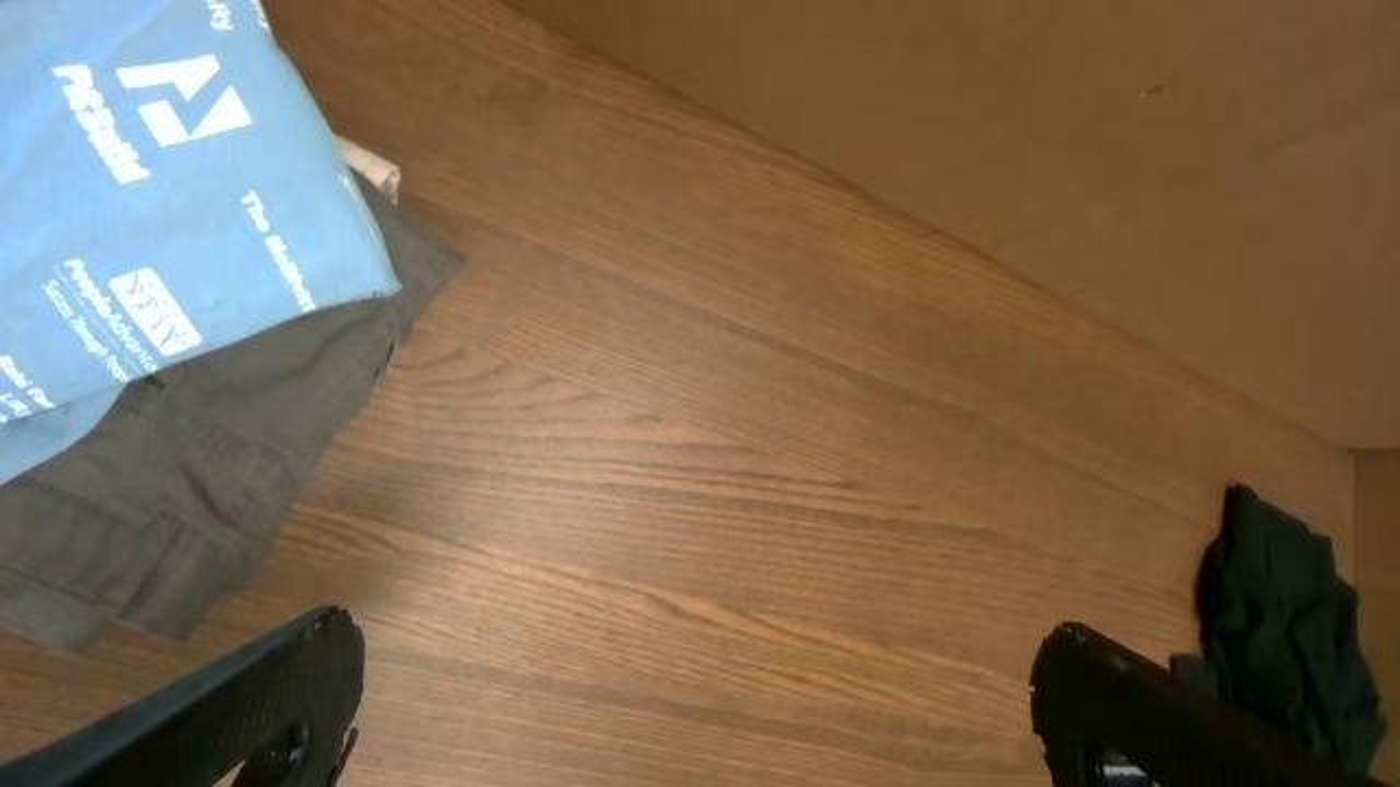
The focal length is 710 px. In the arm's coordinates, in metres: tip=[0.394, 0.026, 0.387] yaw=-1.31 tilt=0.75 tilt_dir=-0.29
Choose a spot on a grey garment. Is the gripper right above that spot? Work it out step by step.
Grey garment: pixel (143, 517)
Where the gripper would land: (420, 538)
Gap right in the image ≈ -0.129 m
Gap up in the image ≈ 0.012 m
Image right, in the arm's axes = (cos(yaw), sin(yaw)) = (cos(-1.31), sin(-1.31)) = (0.258, -0.966)
Image up, in the arm's axes = (-sin(yaw), cos(yaw)) = (0.966, 0.258)
Move = gap right × image right + gap up × image up = -0.129 × (0.258, -0.966) + 0.012 × (0.966, 0.258) = (-0.022, 0.128) m
Target = tip + move = (0.394, 0.026) + (-0.022, 0.128) = (0.372, 0.154) m
Length of the move = √((-0.022)² + 0.128²) = 0.130 m
Lined up (within 0.02 m)? 0.130 ≥ 0.02, so no
